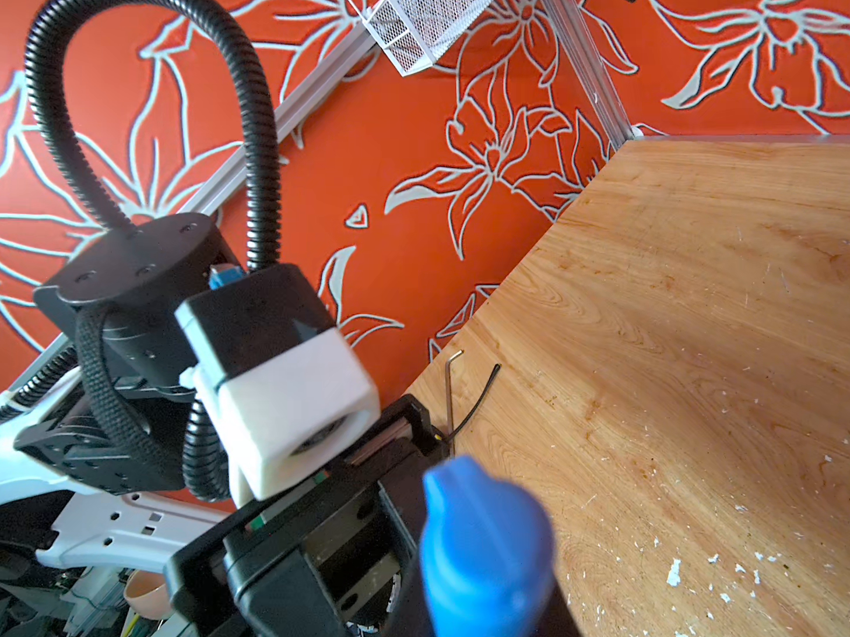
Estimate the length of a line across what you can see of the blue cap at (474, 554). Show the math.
Real size ≈ 2.6 cm
Edges: (420, 554), (553, 554)
Size in pixels = 553 - 420 = 133 px
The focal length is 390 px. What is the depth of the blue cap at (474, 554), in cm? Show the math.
Depth = focal length × real size / size in pixels = 390 × 2.6 / 133 = 7.6 cm
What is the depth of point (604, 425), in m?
0.44
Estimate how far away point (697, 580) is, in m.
0.31
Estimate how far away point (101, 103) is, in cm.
48.2
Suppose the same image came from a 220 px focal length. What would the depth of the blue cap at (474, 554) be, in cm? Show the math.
Depth = focal length × real size / size in pixels = 220 × 2.6 / 133 = 4.3 cm
